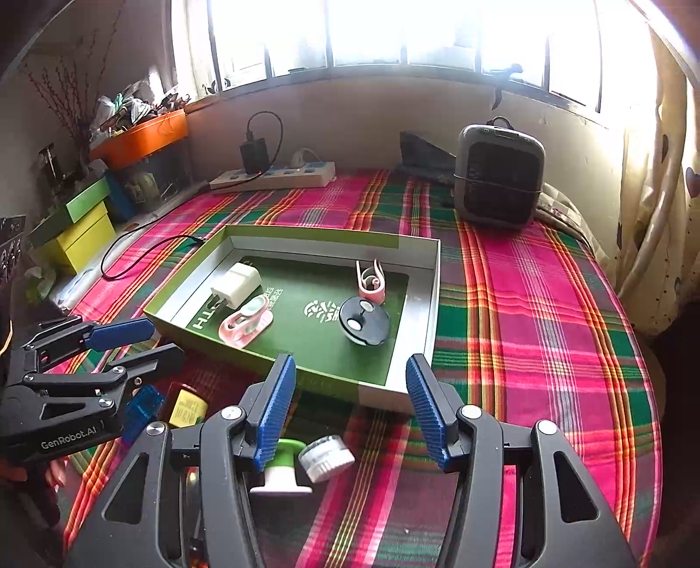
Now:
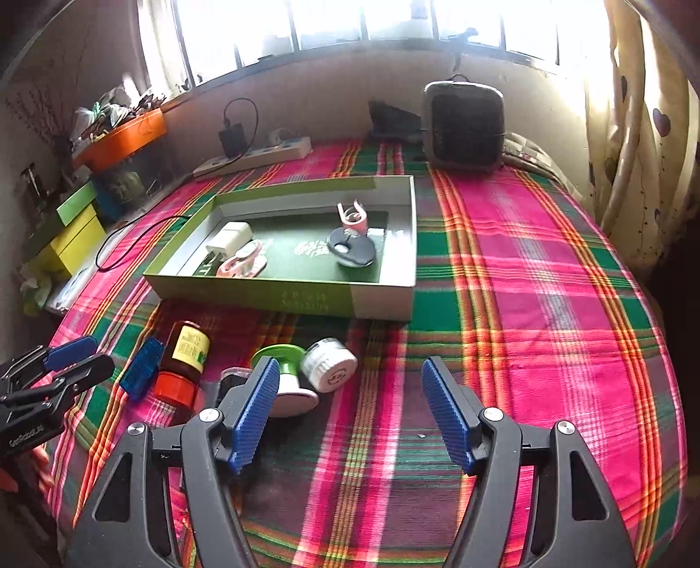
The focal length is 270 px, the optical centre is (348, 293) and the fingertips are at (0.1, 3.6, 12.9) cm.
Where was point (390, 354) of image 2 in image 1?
[389, 450]
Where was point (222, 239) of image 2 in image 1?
[228, 284]
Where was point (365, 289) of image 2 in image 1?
[372, 388]
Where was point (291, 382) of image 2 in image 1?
[289, 477]
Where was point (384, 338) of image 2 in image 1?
[386, 433]
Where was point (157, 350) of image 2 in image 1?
[154, 398]
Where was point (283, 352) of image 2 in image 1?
[282, 446]
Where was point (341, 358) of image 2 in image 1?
[339, 462]
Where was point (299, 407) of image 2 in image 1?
[294, 495]
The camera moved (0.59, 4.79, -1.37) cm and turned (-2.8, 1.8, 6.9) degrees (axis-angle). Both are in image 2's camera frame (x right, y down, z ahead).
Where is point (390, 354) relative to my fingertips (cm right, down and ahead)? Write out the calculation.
Same point in image 1: (389, 450)
Lens distortion: too large to triangulate
Depth by eye ≈ 16.3 cm
Right of the camera = (x - centre x) × depth / focal length = (390 - 348) × 16.3 / 270 = 2.5 cm
Down from the camera = (y - centre y) × depth / focal length = (354 - 293) × 16.3 / 270 = 3.7 cm
Offset = (right, down, depth) - fingertips = (2.5, 3.7, 16.3) - (0.1, 3.6, 12.9) = (2.4, 0.1, 3.4) cm
Between the fingers? no
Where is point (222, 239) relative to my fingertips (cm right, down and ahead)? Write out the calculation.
Same point in image 1: (228, 284)
Lens distortion: too large to triangulate
Depth by eye ≈ 24.6 cm
Right of the camera ≈ -12.7 cm
Down from the camera ≈ -5.5 cm
Offset = (right, down, depth) - fingertips = (-12.7, -5.5, 24.6) - (0.1, 3.6, 12.9) = (-12.8, -9.1, 11.7) cm
Between the fingers? no
